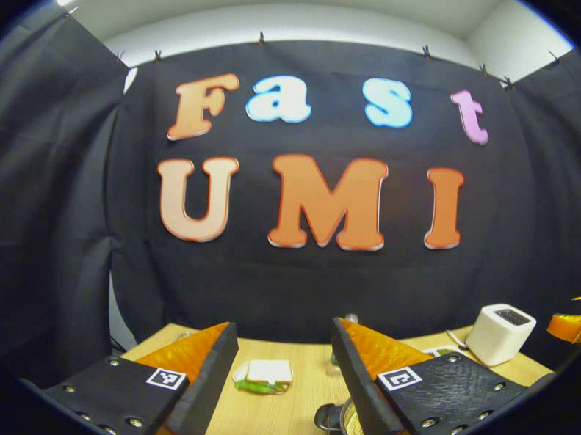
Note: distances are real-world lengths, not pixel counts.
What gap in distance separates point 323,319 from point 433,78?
1038mm

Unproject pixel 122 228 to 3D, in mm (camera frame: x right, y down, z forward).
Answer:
(-611, 54, 698)

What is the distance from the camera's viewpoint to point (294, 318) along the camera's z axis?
2.175 feet

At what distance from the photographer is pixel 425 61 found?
0.621 meters

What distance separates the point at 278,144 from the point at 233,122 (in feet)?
0.563

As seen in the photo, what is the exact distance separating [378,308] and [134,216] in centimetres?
89.8

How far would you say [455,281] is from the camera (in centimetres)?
60.4

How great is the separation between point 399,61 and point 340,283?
0.910m

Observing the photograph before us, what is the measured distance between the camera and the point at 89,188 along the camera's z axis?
2.050 ft

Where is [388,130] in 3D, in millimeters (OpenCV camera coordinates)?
(301, -295, 620)

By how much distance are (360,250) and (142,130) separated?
0.894 metres

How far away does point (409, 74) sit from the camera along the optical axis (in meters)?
0.620

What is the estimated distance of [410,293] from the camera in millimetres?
619

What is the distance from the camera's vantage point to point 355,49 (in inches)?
24.76

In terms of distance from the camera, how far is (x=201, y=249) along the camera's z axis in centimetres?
69.4

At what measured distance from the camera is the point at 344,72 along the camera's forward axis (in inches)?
24.96

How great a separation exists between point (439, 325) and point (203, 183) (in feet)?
3.140

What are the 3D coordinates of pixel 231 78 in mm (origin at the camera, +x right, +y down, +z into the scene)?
(-200, -545, 664)
